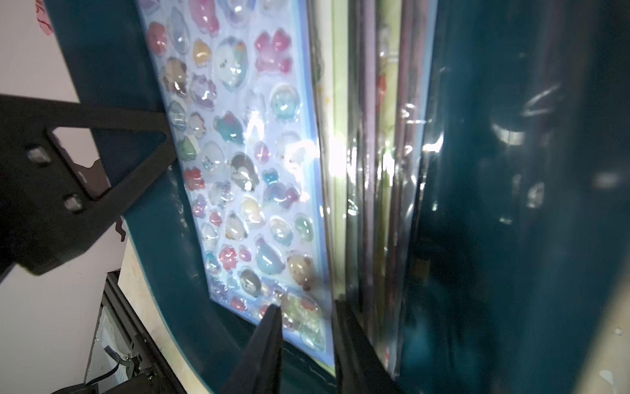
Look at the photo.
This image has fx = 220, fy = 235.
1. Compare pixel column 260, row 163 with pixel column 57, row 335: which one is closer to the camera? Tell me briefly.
Pixel column 260, row 163, it seems.
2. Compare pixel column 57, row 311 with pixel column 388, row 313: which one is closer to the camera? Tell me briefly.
Pixel column 388, row 313, it seems.
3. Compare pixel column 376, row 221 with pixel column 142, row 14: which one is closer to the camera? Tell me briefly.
Pixel column 376, row 221, it seems.
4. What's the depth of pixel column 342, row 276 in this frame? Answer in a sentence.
It's roughly 98 millimetres from the lens.
